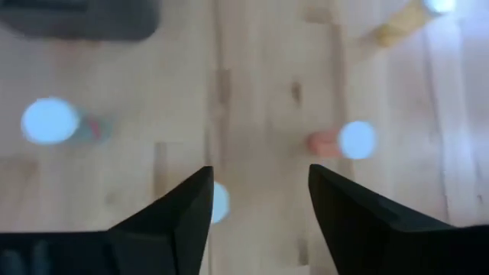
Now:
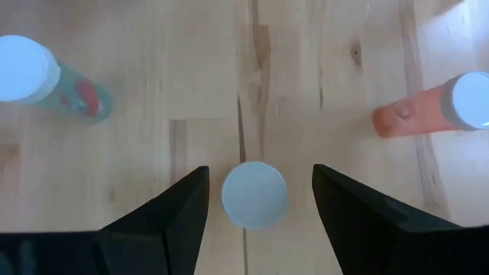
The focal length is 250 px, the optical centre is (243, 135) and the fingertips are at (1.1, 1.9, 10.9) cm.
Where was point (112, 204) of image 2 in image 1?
[111, 206]
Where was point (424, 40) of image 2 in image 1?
[351, 81]
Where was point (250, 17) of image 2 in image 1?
[216, 64]
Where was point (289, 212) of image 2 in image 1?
[241, 213]
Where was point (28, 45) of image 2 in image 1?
[59, 106]
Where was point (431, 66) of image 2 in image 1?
[355, 102]
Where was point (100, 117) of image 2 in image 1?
[101, 141]
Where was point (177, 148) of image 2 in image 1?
[160, 164]
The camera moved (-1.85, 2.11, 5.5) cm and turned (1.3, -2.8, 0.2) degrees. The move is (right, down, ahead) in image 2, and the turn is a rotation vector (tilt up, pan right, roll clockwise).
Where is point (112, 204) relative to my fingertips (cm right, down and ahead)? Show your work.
Same point in image 1: (111, 206)
Lens distortion: small, but there's too little parallax to triangulate reliably
Estimated depth ≈ 14.7 cm
Right of the camera = (x - centre x) · depth / focal length = (112 - 243) · 14.7 / 250 = -7.7 cm
Down from the camera = (y - centre y) · depth / focal length = (204 - 135) · 14.7 / 250 = 4.1 cm
From the fingertips = (right, down, depth) - fingertips = (-7.7, 4.1, 14.7) - (1.1, 1.9, 10.9) = (-8.8, 2.2, 3.8) cm
Would closing now pinch that exact spot? no
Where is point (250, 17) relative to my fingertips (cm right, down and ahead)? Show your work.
Same point in image 1: (216, 64)
Lens distortion: small
Corrected for the turn = (216, 64) rotated by (-1.3, 2.8, -0.2) degrees = (228, 70)
Shift in y = 70 - 17 = 53 px
Pixels from centre = 70 - 135 = -65 px
Depth = (focal length · move down - pixels from centre · move ahead) / shift = (250 · 2.11 - (-65) · 5.5) / 53 = (527.5 - (-357.5)) / 53 = 885 / 53 = 16.7 cm
Right of the camera = (x - centre x) · depth / focal length = (250 - 243) · 16.7 / 250 = 0.5 cm
Down from the camera = (y - centre y) · depth / focal length = (17 - 135) · 16.7 / 250 = -7.9 cm
From the fingertips = (right, down, depth) - fingertips = (0.5, -7.9, 16.7) - (1.1, 1.9, 10.9) = (-0.6, -9.8, 5.8) cm
Would closing now pinch that exact spot? no
